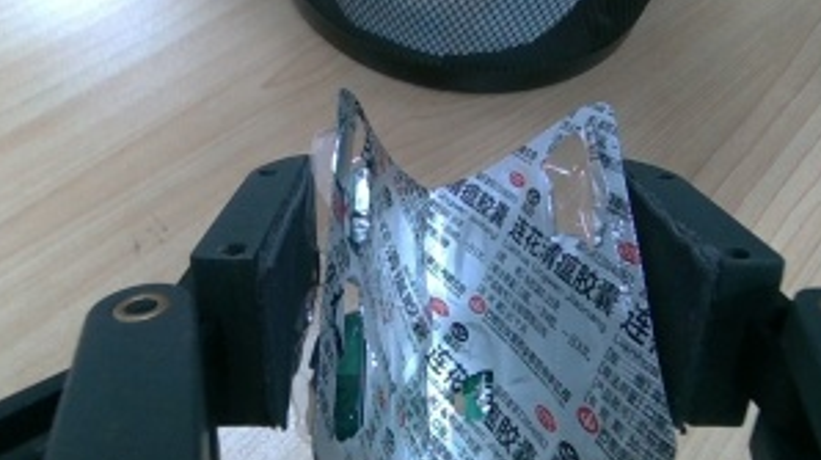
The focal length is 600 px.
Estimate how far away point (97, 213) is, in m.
0.221
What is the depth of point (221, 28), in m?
0.272
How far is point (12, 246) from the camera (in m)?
0.212
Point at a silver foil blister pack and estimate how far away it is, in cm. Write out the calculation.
Location: (489, 387)
Endpoints: (323, 287), (645, 304)
Size in pixels = sqrt((645 - 323)^2 + (304 - 287)^2) = 322 px
Actual size ≈ 4.9 cm
Distance from the camera = focal length * actual size / size in pixels = 600 * 4.9 / 322 = 9.1 cm
